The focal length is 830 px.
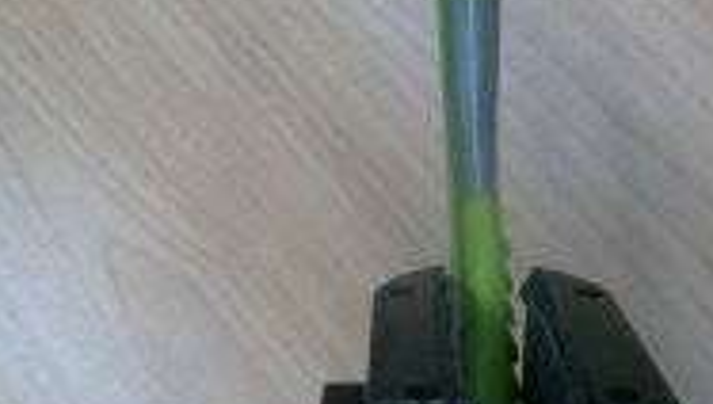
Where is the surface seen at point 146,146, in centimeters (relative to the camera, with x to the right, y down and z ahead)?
(-5.4, -1.4, 22.0)

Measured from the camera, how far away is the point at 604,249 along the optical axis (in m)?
0.203

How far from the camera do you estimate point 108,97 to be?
22.4 centimetres

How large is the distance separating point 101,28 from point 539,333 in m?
0.175

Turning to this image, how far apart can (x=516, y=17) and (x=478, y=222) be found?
0.137m

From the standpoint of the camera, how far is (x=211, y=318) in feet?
0.679

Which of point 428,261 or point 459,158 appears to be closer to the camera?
point 459,158

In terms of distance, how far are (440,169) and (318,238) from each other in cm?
3.5

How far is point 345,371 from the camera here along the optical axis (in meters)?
0.200

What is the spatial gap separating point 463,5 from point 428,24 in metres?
0.126

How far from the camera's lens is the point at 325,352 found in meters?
0.202

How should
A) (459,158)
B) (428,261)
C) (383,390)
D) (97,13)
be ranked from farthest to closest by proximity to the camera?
(97,13)
(428,261)
(459,158)
(383,390)

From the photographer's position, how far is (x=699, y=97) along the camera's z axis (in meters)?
0.211

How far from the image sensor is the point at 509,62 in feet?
0.715

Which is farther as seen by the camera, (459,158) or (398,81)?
(398,81)

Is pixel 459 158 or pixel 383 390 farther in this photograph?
pixel 459 158

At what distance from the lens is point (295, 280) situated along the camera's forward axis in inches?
8.18

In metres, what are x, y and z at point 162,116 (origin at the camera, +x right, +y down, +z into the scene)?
(-0.050, -0.022, 0.222)

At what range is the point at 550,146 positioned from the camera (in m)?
0.211

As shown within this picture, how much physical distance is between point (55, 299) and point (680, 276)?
0.513 feet

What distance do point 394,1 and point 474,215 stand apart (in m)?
0.139

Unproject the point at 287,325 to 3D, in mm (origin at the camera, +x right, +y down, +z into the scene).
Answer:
(-17, 31, 205)

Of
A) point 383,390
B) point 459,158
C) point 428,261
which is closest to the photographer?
point 383,390
